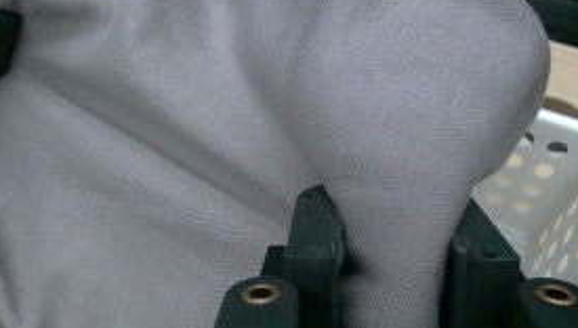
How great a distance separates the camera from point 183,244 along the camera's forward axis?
13.3cm

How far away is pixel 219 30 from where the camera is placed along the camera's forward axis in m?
0.145

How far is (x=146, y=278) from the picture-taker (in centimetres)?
13.6

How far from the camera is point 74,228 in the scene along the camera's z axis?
151mm

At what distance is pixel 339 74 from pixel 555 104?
0.908 ft

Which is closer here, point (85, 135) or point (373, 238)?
point (373, 238)

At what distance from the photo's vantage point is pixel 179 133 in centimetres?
13.2

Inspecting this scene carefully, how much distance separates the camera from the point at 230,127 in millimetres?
124

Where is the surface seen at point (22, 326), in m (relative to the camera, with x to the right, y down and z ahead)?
(-0.078, 0.048, 0.141)

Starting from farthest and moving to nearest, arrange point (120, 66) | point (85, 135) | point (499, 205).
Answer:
point (499, 205)
point (85, 135)
point (120, 66)

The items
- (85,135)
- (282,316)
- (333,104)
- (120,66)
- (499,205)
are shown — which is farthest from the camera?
(499,205)

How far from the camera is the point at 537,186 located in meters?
0.216

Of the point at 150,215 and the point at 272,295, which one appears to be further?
the point at 150,215

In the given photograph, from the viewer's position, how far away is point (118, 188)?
0.485 feet

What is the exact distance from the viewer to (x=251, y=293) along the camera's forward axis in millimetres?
72

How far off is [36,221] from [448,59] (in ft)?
0.454

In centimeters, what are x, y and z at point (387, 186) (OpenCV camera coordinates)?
(1.8, 0.4, 8.2)

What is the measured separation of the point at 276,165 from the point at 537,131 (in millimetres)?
141

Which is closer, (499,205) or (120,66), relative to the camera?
(120,66)

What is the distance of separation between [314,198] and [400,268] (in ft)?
0.077

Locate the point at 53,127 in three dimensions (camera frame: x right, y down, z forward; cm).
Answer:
(-7.9, -1.2, 16.4)

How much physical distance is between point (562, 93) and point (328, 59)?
0.942 feet

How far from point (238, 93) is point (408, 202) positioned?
2.56 inches
